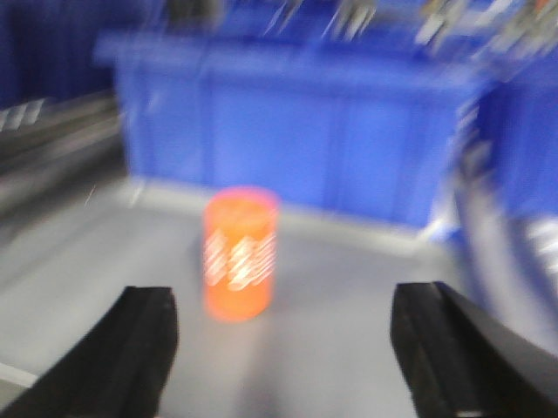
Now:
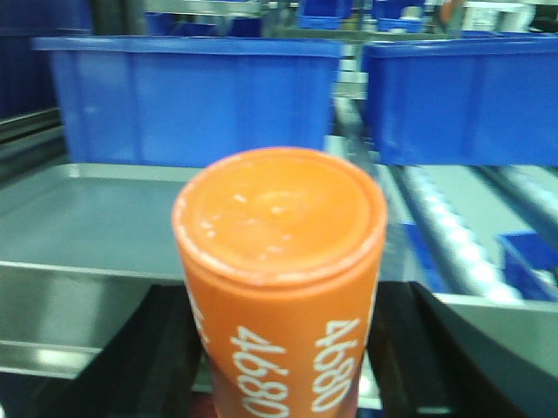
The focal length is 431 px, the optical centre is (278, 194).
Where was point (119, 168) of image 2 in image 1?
[181, 197]
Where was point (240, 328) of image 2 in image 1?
moved
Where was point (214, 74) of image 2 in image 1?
[306, 104]
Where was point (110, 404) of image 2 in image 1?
on the gripper
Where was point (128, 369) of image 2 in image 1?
on the gripper
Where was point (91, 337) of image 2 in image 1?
out of view
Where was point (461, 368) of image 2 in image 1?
on the gripper
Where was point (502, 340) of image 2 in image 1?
out of view
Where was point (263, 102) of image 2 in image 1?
[364, 144]
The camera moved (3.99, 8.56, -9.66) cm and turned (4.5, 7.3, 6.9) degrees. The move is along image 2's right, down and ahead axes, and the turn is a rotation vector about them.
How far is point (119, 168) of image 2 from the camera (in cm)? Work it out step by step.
Same point in image 1: (181, 197)
Lens distortion: small
With the camera's turn undone = (181, 197) rotated by (-4.5, -7.3, -6.9) degrees = (124, 247)
Parallax in y = 247 - 168 = 79 px
Pixels from centre = 247 - 194 = 53 px
Depth = (focal length · move down - pixels from centre · move ahead) / parallax = (431 · 8.56 - 53 · (-9.66)) / 79 = (3689.36 - (-511.98)) / 79 = 4201.34 / 79 = 53.2 cm
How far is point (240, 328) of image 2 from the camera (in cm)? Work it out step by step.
Same point in image 1: it moved, so can't triangulate
Depth by eye ≈ 8.0 cm
